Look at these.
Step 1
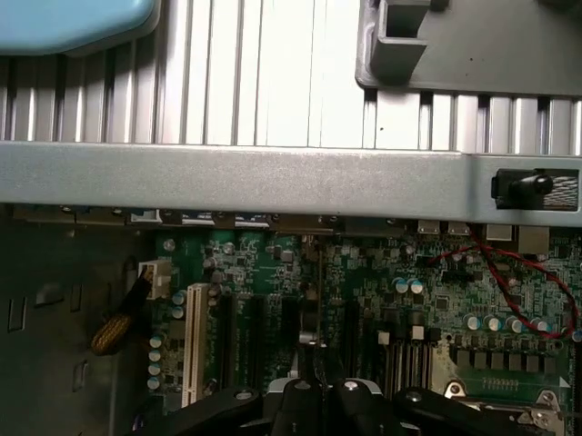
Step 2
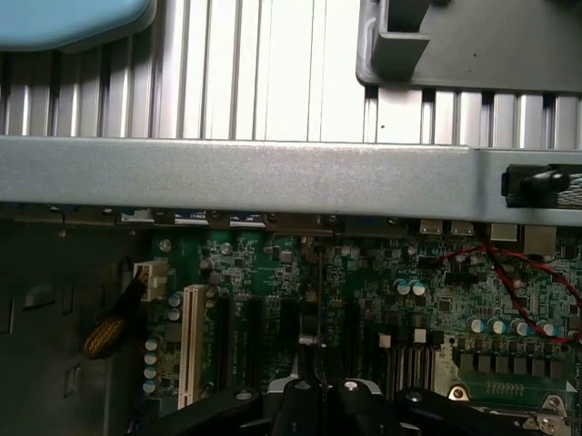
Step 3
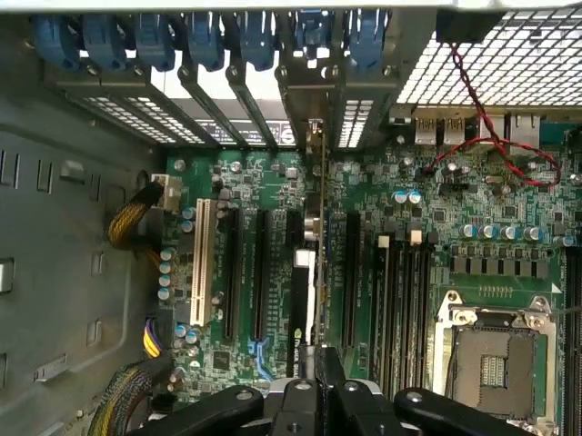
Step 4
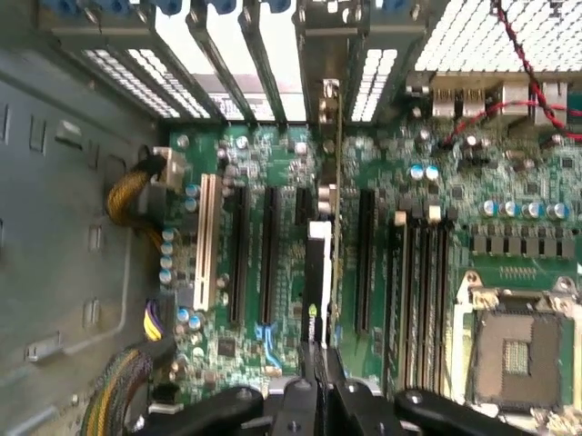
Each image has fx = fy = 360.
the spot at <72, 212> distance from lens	16.7 cm
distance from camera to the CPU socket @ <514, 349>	21.8 cm
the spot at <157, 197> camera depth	23.9 cm
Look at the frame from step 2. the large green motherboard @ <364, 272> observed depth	22.9 cm
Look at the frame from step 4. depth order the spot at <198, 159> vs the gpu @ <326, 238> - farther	The spot at <198, 159>
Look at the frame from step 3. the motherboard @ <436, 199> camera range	24.2 cm
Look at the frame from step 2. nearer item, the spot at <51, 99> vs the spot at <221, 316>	The spot at <221, 316>
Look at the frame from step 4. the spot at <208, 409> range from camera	9.4 cm
